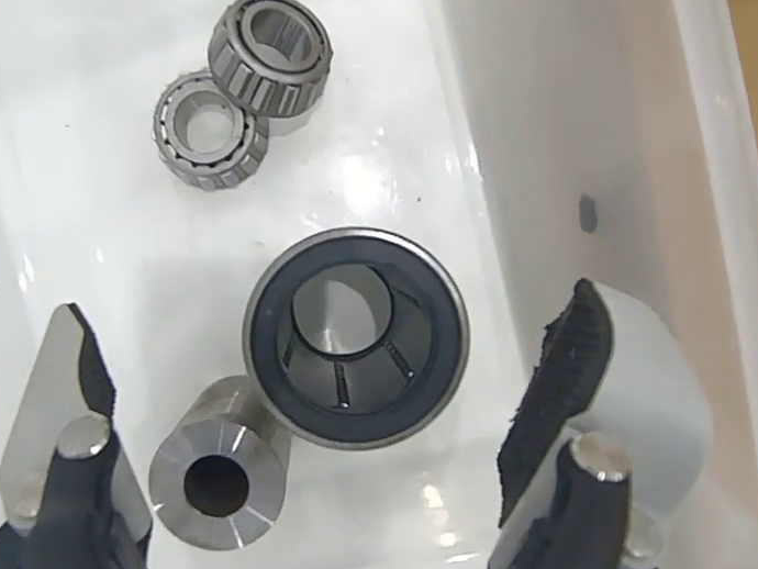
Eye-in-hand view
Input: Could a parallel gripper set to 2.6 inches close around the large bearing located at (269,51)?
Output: Yes.
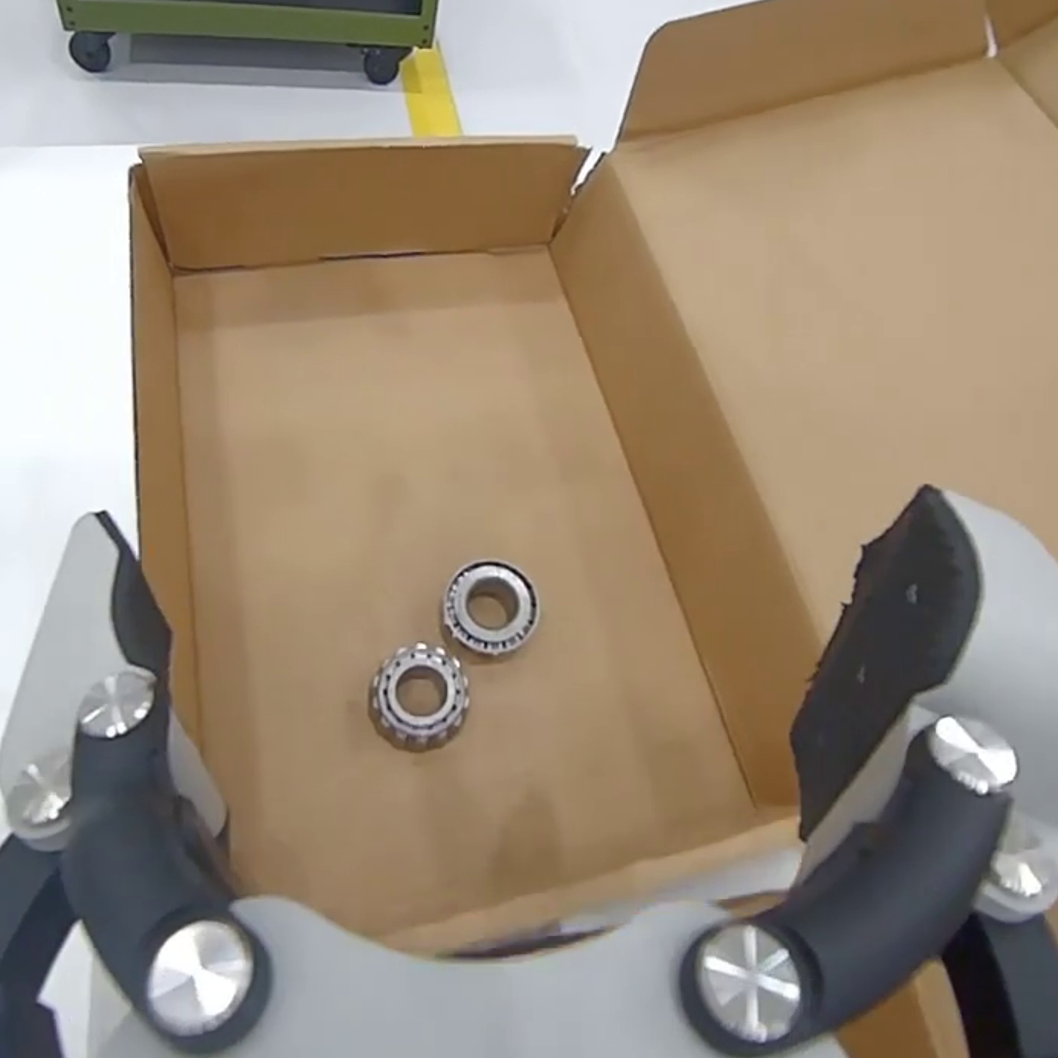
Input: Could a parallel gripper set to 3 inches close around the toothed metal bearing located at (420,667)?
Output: Yes.
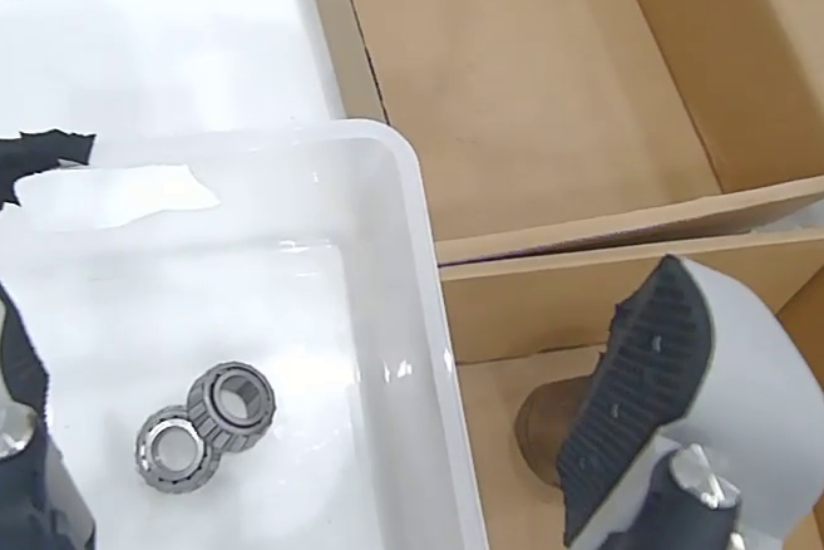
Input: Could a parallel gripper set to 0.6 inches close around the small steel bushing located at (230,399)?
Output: No.
